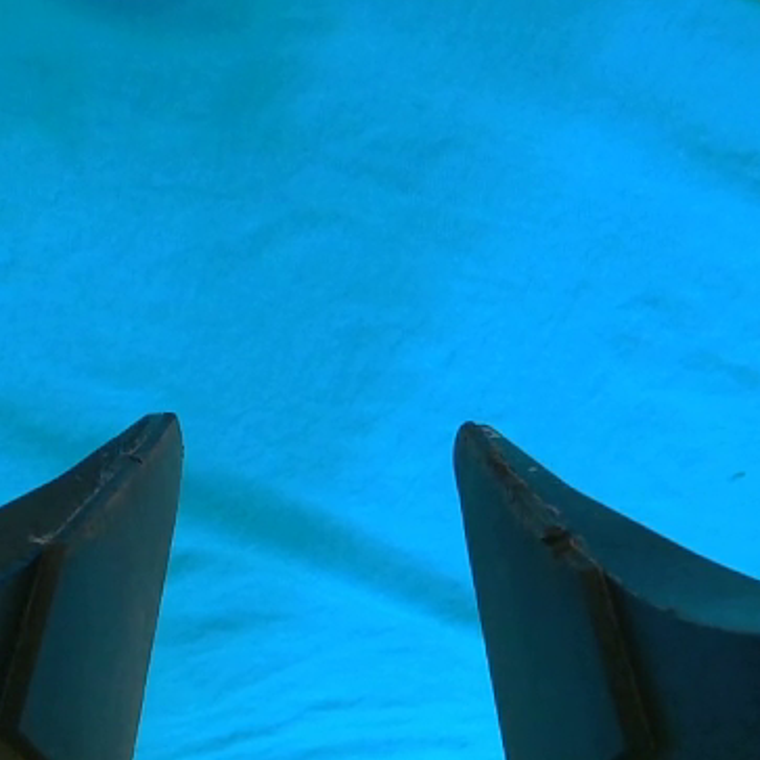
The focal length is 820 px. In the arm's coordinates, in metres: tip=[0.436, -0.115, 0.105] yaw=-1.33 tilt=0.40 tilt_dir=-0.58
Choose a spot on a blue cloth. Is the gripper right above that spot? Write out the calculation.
Blue cloth: at (212, 122)
Spot straight below the gripper: (225, 221)
Error right in the picture ≈ -0.001 m
Error up in the picture ≈ 0.028 m
Picture right, in the arm's axes = (cos(yaw), sin(yaw)) = (cos(-1.33), sin(-1.33)) = (0.238, -0.971)
Picture up, in the arm's axes = (-sin(yaw), cos(yaw)) = (0.971, 0.238)
Move = error right × picture right + error up × picture up = -0.001 × (0.238, -0.971) + 0.028 × (0.971, 0.238) = (0.027, 0.008) m
New position = tip + move = (0.436, -0.115) + (0.027, 0.008) = (0.463, -0.107) m
Distance to move = √(0.027² + 0.008²) = 0.028 m
Lined up (within 0.02 m)? 0.028 ≥ 0.02, so no
